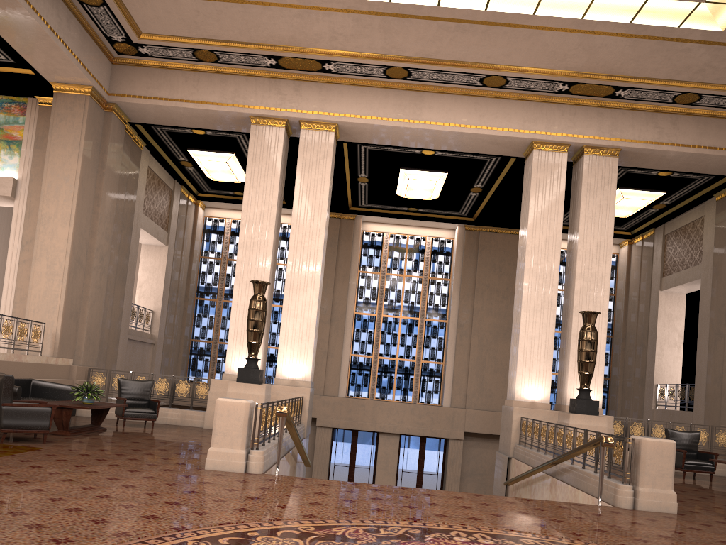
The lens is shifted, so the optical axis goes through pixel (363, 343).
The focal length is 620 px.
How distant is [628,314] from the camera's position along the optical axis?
1912cm

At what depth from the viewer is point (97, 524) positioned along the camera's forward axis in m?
4.24

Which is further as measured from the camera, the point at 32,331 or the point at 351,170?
the point at 351,170

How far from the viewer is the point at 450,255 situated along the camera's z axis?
20.0m

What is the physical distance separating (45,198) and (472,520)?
1046 cm

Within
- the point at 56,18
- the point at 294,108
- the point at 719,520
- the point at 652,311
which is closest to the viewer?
the point at 719,520

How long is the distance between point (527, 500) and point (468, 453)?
12493 millimetres

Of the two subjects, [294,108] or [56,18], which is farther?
[294,108]

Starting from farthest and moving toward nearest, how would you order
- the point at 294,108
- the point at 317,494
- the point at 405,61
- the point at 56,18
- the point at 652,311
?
the point at 652,311 > the point at 294,108 > the point at 405,61 > the point at 56,18 > the point at 317,494

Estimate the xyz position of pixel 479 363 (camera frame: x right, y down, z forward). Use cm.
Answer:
(357, 59, 1911)

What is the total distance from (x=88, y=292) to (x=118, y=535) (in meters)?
9.64

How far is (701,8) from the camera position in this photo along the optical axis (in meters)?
9.56

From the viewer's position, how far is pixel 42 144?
1273 centimetres

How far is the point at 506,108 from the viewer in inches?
496

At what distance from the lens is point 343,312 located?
19263mm

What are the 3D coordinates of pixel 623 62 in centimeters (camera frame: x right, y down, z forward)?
(469, -507, 1124)

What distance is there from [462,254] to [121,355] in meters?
10.4

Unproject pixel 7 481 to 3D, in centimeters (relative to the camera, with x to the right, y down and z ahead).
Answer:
(-306, 118, 537)

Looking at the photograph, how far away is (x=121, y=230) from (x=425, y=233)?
9560 millimetres

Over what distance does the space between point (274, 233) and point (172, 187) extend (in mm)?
6322

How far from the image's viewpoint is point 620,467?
39.4ft

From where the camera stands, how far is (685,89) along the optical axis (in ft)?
38.7

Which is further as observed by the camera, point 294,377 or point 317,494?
point 294,377
